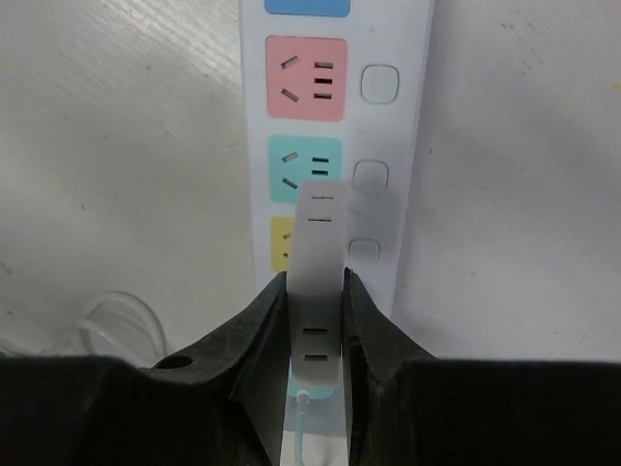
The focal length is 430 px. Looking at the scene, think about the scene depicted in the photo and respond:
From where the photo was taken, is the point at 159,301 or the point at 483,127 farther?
the point at 159,301

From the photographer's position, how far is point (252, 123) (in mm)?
194

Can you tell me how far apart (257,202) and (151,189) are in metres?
0.076

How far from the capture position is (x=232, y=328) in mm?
93

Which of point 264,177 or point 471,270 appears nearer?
point 264,177

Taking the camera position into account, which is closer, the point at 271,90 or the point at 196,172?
the point at 271,90

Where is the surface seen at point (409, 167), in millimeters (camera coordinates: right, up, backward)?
(46, 30, -195)

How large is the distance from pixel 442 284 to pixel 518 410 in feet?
0.779

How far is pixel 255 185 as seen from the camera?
20.9 cm

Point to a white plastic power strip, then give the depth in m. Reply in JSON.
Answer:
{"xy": [335, 77], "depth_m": 0.178}

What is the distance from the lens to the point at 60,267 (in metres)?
0.290

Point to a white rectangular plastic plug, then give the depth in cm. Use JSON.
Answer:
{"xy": [321, 241], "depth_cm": 12.8}

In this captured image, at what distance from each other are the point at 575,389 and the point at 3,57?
0.281 m

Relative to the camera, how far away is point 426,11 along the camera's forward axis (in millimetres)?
161

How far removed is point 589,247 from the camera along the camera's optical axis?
23.3cm

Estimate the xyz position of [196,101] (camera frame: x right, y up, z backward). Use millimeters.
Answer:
(-59, 68, -222)

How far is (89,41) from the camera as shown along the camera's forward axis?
21.4cm

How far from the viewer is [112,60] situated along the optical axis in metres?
0.217

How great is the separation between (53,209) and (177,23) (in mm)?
141
